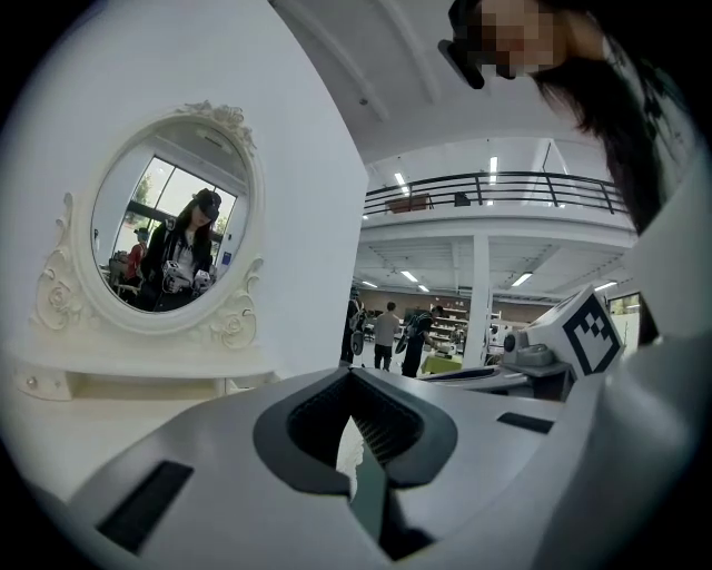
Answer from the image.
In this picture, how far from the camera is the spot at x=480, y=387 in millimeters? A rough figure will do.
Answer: Around 87 mm
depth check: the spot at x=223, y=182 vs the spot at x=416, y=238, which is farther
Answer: The spot at x=416, y=238
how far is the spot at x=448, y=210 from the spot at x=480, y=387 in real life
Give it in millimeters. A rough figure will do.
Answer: Around 3002 mm
